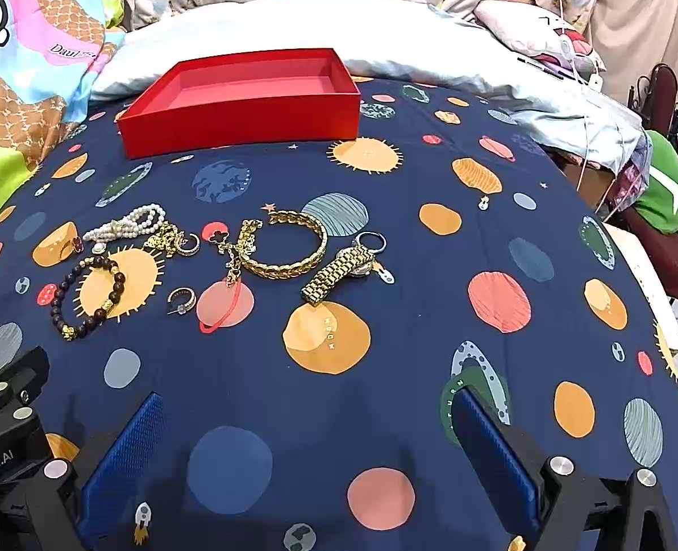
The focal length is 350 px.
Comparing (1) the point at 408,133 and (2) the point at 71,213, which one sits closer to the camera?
(2) the point at 71,213

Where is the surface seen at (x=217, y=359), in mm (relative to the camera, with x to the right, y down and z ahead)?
(-63, 44, 174)

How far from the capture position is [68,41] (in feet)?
1.444

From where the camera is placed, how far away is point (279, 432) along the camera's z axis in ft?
0.496

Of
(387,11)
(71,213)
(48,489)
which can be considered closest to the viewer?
(48,489)

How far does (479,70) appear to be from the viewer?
1.691 feet

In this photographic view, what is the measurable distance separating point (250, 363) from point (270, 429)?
0.037 metres

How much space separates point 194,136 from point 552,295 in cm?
33.7

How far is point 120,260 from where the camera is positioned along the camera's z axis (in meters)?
0.217

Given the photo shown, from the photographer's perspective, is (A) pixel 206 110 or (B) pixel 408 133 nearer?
(A) pixel 206 110

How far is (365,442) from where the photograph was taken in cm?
15.0

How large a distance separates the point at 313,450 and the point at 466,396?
79 mm

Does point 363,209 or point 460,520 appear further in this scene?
point 363,209

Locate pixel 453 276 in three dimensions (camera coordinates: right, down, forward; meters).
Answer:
(0.075, 0.000, 0.222)

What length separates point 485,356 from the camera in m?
0.183

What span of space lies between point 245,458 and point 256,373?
4.5 cm

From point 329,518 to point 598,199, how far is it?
85.2cm

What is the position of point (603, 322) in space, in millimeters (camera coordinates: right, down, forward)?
(196, 31, 204)

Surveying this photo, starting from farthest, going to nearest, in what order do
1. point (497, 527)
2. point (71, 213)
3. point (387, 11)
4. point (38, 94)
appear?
point (387, 11), point (38, 94), point (71, 213), point (497, 527)

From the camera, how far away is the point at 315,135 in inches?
12.76

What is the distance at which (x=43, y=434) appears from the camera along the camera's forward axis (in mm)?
71

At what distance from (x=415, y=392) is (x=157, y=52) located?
2.332 feet

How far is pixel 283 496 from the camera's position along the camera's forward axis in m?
0.131
